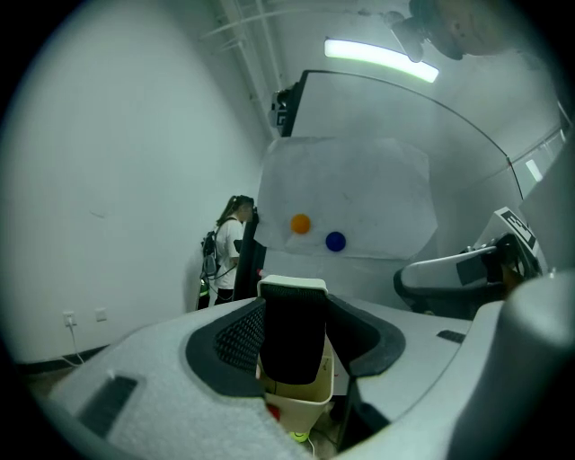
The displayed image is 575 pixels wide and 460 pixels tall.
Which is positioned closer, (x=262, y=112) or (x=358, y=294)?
(x=358, y=294)

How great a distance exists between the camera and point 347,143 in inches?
8.11

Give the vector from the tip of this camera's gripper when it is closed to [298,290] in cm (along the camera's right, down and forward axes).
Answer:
(-0.1, -1.1, -1.9)

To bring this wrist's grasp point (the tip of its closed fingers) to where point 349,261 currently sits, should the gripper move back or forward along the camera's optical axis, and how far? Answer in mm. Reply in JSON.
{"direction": "forward", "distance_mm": 79}

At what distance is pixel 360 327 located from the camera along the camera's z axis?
0.06 m

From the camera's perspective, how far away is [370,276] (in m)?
0.18

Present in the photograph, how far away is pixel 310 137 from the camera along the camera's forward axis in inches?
8.47

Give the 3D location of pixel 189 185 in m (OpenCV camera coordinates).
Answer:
(-1.031, -0.462, 1.175)

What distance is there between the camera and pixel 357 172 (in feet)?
0.66

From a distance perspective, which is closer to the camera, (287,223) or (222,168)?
(287,223)

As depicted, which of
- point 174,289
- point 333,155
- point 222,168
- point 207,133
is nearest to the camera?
point 333,155

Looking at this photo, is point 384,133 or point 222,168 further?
point 222,168

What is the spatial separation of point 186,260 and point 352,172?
5.429 feet

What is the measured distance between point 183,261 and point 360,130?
5.562 feet

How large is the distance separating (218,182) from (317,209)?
176.3cm

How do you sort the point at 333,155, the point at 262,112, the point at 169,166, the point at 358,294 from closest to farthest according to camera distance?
the point at 358,294 → the point at 333,155 → the point at 169,166 → the point at 262,112

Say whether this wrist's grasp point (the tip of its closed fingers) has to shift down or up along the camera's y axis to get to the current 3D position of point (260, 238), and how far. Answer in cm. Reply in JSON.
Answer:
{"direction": "up", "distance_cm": 4.1}

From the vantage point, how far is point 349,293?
18.1 centimetres

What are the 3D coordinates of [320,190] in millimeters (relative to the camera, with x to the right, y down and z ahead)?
(49, -63, 209)

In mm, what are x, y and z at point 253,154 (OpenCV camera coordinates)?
(-634, -1358, 2188)

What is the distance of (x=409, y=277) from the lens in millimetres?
87

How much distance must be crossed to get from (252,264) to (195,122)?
5.598 feet

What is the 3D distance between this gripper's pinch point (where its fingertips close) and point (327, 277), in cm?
9.5

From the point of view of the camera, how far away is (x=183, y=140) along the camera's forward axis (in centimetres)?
97.6

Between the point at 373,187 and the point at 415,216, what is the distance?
8.3cm

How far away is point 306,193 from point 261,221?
0.276 ft

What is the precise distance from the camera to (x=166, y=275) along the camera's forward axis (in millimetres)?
1001
